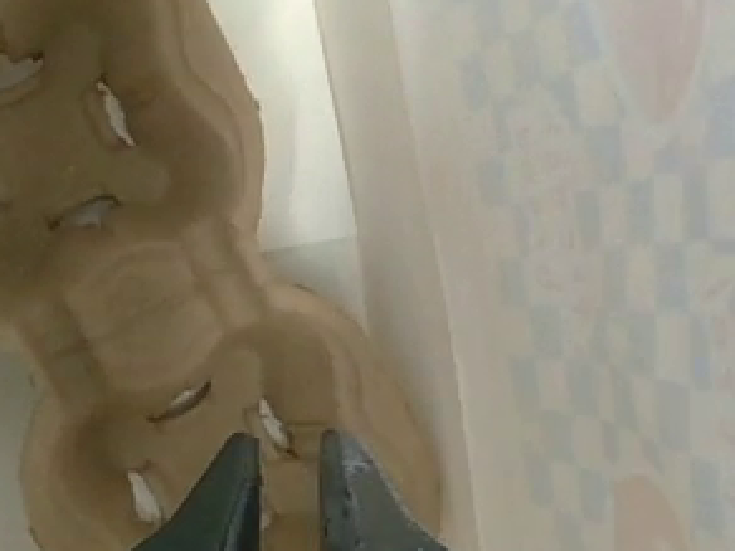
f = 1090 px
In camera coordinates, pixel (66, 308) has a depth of 288 mm.
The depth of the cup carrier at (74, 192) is 304 mm.
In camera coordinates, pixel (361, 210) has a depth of 350 mm.
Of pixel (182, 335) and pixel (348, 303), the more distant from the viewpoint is pixel (348, 303).
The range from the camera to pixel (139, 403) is 296 mm.
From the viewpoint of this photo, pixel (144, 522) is 303 mm away.
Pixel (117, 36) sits 297 mm from the camera.
